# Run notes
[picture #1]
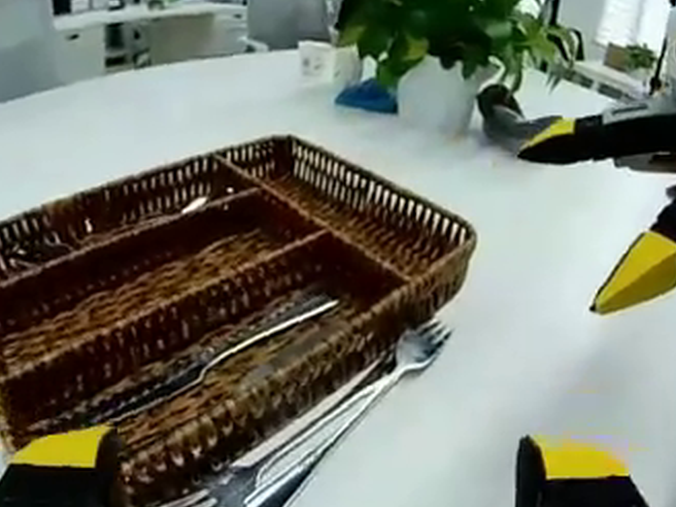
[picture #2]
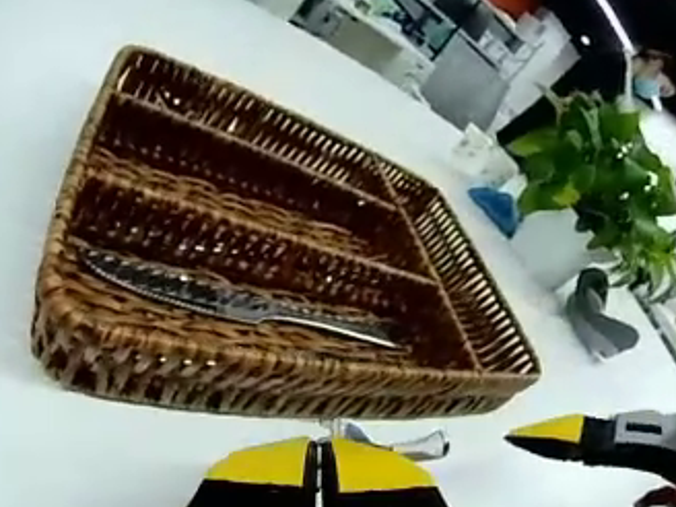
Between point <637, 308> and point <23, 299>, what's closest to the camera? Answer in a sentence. Of point <637, 308> and point <23, 299>, the one in front from the camera's view is point <23, 299>.
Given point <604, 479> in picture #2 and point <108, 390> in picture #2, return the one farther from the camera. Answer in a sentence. When point <604, 479> in picture #2 and point <108, 390> in picture #2 are compared by camera distance, the farther is point <604, 479> in picture #2.
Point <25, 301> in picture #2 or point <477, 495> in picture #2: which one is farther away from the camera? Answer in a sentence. Depth comparison of point <25, 301> in picture #2 and point <477, 495> in picture #2: the farther is point <477, 495> in picture #2.
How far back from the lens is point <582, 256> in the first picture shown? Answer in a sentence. Measured from the camera, point <582, 256> in the first picture shown is 41.9 cm away.
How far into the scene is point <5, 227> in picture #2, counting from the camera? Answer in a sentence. Point <5, 227> in picture #2 appears at a camera distance of 9.8 cm.
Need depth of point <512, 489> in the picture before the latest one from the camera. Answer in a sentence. Seen from the camera, point <512, 489> in the picture before the latest one lies at a depth of 21.0 cm.
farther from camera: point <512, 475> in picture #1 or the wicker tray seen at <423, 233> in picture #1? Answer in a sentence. Of point <512, 475> in picture #1 and the wicker tray seen at <423, 233> in picture #1, the one sitting further away is the wicker tray seen at <423, 233> in picture #1.
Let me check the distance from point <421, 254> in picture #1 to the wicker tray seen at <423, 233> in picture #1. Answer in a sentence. The real-world distance between point <421, 254> in picture #1 and the wicker tray seen at <423, 233> in picture #1 is approximately 1.8 cm.
